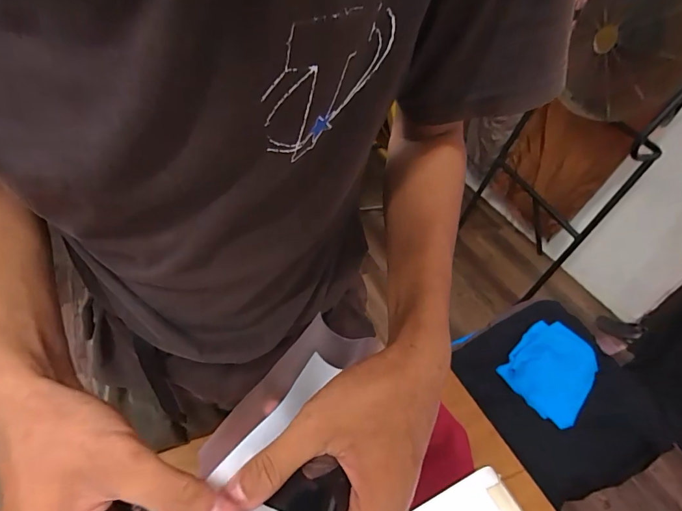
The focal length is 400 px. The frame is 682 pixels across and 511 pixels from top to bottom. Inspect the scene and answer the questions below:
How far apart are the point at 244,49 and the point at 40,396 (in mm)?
203

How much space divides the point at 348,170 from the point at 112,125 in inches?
5.94

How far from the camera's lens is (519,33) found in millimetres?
267

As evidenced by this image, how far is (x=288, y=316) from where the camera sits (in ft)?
1.263

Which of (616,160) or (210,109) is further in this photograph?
(616,160)

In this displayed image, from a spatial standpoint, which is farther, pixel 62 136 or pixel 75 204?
pixel 75 204

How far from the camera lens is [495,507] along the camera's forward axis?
0.423 m

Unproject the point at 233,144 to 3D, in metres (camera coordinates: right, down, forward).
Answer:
(-0.064, -0.066, 0.231)

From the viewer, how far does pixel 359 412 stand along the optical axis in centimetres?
21.5

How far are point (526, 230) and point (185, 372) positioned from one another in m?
2.098

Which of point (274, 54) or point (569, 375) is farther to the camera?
point (569, 375)

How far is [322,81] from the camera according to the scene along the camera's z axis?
21.5 cm

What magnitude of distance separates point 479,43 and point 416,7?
0.089m

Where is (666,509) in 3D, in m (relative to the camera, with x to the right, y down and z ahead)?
(1.068, 0.834, 1.359)

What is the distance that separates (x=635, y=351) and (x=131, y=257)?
2.077m

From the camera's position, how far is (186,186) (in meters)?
0.245

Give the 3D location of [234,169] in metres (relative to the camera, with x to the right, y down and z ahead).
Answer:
(-0.068, -0.055, 0.247)

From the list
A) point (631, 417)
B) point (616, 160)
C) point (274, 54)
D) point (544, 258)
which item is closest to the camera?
point (274, 54)

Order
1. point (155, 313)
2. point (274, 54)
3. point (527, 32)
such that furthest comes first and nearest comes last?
point (155, 313) → point (527, 32) → point (274, 54)

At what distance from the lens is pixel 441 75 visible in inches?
11.98

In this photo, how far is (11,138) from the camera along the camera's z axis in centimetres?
20.7

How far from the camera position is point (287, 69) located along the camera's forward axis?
203 mm

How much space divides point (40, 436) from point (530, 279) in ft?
7.023
